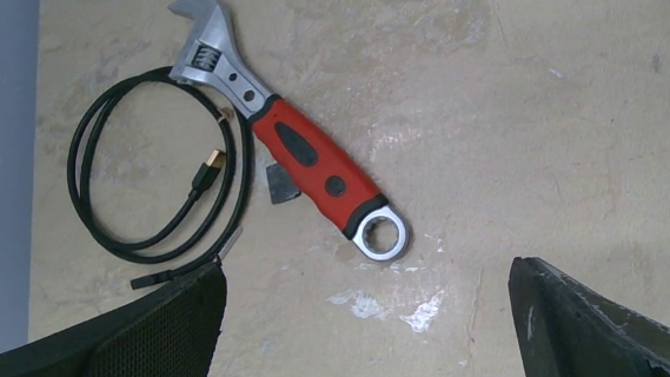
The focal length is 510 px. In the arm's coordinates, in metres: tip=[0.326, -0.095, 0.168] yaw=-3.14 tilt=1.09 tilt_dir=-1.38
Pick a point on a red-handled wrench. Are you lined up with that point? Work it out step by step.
Red-handled wrench: at (330, 178)
Where the gripper would land if it went straight down: (476, 278)
Offset right in the image: about -0.086 m
Offset up in the image: about 0.060 m
Image right, in the arm's axes = (cos(yaw), sin(yaw)) = (cos(-3.14), sin(-3.14)) = (-1.000, -0.002)
Image up, in the arm's axes = (-sin(yaw), cos(yaw)) = (0.002, -1.000)
Move = offset right * image right + offset up * image up = -0.086 * (-1.000, -0.002) + 0.060 * (0.002, -1.000) = (0.086, -0.060) m
Goal = tip + move = (0.326, -0.095) + (0.086, -0.060) = (0.412, -0.155) m
Distance to move = sqrt(0.086^2 + (-0.060)^2) = 0.105 m
Lined up (within 0.02 m)? 0.105 >= 0.02, so no
